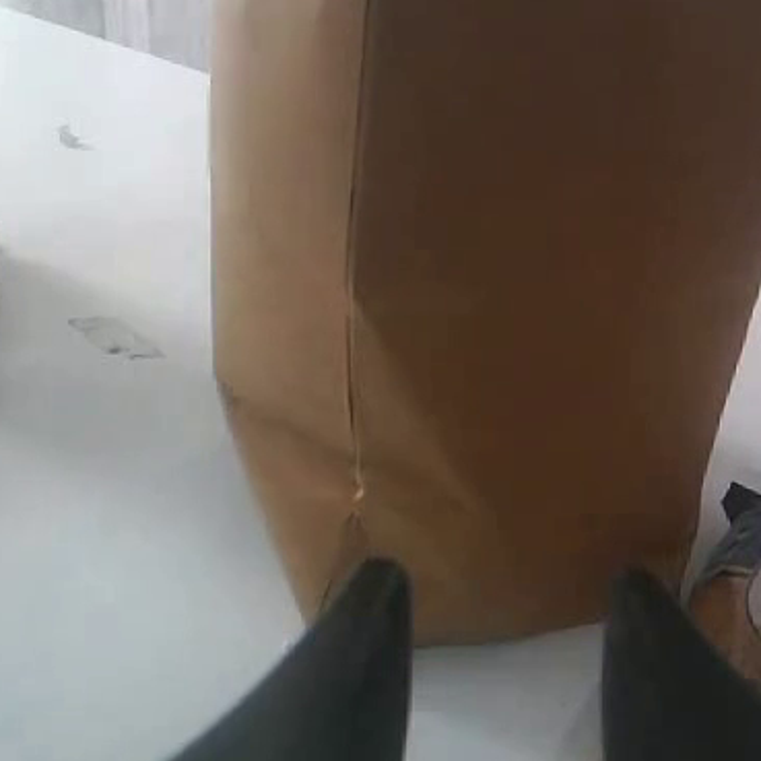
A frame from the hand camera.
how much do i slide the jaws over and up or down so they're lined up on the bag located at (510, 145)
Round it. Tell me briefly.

The move is 0 centimeters to the right and 3 centimeters up.

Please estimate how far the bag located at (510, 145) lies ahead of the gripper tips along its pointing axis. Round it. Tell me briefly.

The bag located at (510, 145): 16 centimeters.

